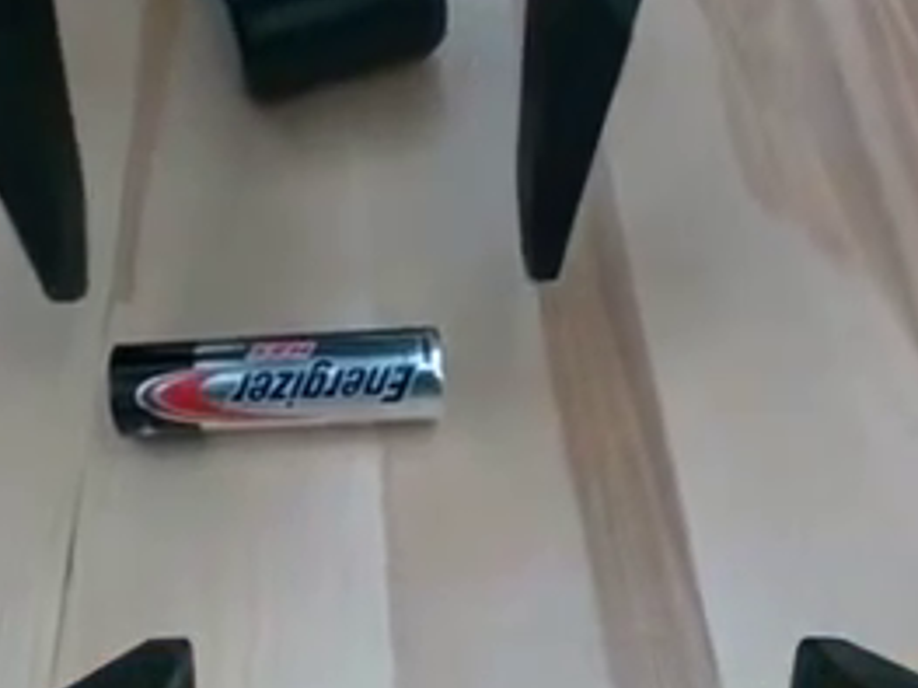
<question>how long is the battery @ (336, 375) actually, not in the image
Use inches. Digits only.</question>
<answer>2.0</answer>
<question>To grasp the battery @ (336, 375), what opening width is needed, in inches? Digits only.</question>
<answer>0.5</answer>
